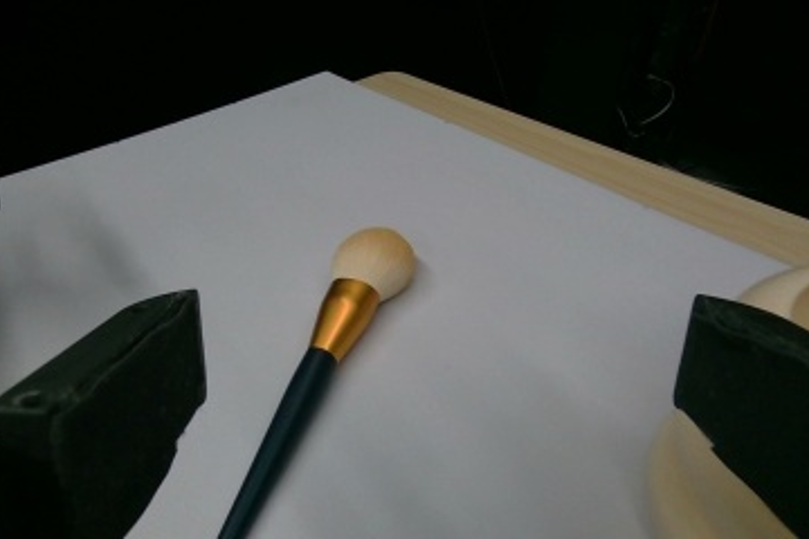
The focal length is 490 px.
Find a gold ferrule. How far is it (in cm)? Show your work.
Pixel: (349, 304)
Opposite edges: (322, 305), (365, 330)
Size in the image = √((365 - 322)² + (330 - 305)²) = 50 px
True size ≈ 2.6 cm
Depth = focal length × true size / size in the image = 490 × 2.6 / 50 = 25.5 cm
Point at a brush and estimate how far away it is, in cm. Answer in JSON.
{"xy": [371, 263], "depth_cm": 27.2}
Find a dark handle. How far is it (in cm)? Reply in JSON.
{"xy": [302, 396], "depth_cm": 22.5}
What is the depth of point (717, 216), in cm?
35.8
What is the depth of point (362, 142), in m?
0.439
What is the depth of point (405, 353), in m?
0.257
